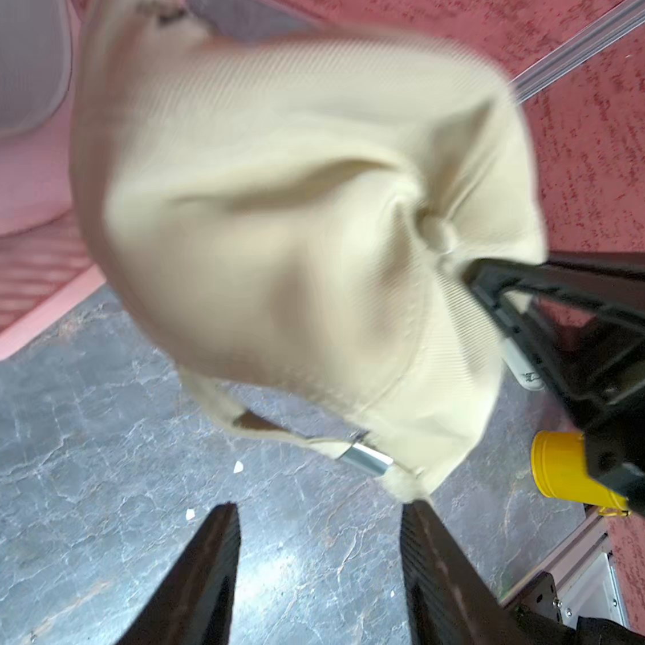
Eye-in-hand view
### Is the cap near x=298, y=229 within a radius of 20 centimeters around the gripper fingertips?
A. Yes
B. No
A

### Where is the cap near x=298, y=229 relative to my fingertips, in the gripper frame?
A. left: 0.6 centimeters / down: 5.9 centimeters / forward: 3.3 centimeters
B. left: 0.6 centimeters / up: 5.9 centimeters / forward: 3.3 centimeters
B

